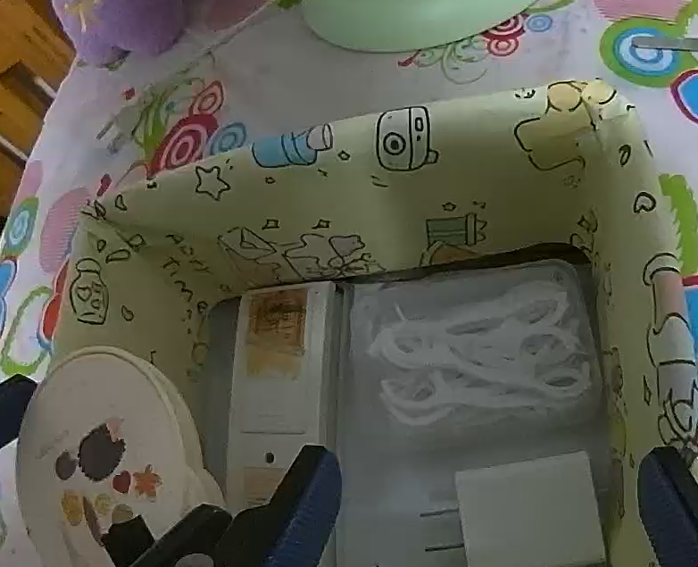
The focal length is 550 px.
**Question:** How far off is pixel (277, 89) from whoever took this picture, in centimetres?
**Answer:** 32.7

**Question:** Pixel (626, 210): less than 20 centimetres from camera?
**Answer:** yes

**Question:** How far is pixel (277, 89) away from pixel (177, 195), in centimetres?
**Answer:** 16.8

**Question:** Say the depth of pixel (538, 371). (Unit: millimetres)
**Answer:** 180

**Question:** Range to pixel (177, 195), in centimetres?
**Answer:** 18.4

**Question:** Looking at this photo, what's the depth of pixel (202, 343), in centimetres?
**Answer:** 24.6

